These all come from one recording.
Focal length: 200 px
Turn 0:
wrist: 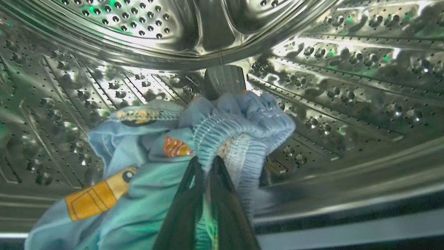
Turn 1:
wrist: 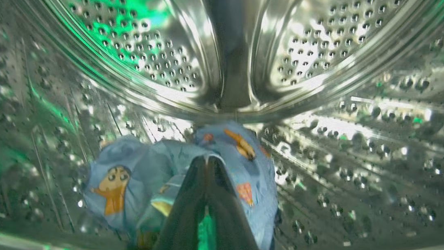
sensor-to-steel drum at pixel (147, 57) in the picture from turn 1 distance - 12 in
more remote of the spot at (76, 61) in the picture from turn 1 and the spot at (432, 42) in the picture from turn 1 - the spot at (76, 61) in the picture from turn 1
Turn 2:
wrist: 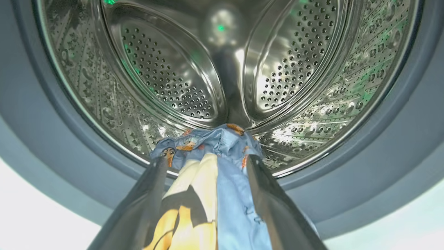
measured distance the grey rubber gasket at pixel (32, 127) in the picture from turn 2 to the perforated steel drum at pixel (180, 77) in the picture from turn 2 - 15 in
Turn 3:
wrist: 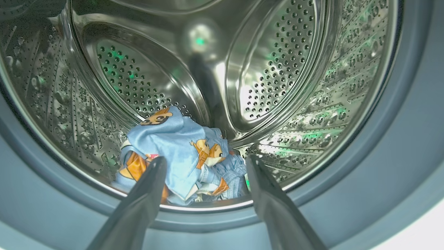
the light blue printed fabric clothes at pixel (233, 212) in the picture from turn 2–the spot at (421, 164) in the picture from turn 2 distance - 6 in
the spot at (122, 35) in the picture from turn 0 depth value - 12 in
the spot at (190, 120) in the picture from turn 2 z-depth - 21 in
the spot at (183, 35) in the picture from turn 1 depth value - 11 in
